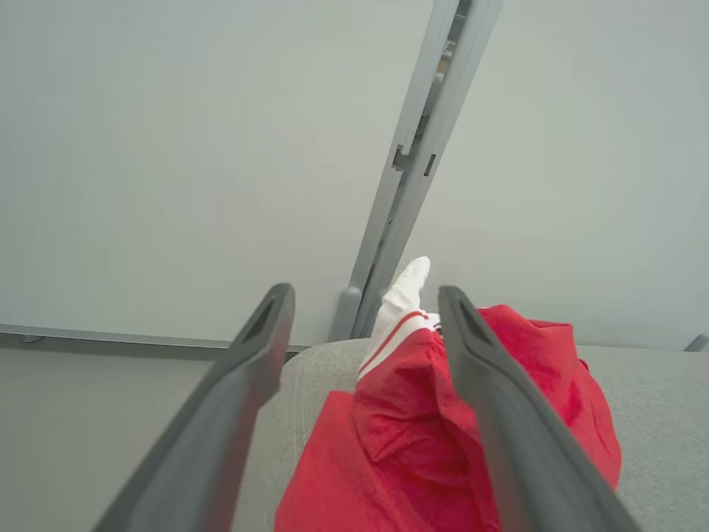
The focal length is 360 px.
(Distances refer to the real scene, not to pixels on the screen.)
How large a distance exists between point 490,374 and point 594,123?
0.638 m

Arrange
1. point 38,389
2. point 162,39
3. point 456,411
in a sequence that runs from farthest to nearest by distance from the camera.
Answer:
point 38,389 > point 162,39 > point 456,411

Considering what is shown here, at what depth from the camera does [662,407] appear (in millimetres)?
395

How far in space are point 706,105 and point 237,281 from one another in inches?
32.46

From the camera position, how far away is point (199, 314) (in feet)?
2.101

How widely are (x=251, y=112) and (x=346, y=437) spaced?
41.2cm

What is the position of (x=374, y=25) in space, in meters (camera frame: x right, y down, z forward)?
(0.025, -0.299, 0.444)

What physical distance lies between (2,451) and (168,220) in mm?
413

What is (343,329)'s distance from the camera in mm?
694

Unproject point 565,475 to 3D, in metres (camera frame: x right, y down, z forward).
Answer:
(0.033, 0.033, 0.056)

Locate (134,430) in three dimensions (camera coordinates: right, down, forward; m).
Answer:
(-0.356, 0.267, 0.577)

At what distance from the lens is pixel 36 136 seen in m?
0.444

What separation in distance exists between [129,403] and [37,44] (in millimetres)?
538

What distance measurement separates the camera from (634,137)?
57.7 centimetres

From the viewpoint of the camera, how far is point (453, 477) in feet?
0.743

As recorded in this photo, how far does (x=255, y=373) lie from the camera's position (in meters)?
0.081

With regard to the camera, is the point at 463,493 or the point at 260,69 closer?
the point at 463,493

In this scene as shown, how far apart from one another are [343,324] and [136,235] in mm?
374

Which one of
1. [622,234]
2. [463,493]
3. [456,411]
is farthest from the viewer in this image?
[622,234]

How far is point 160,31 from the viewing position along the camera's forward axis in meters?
0.408

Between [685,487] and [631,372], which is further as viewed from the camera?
[631,372]

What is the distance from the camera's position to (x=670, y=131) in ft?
1.897

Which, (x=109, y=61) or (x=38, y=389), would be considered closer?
(x=109, y=61)
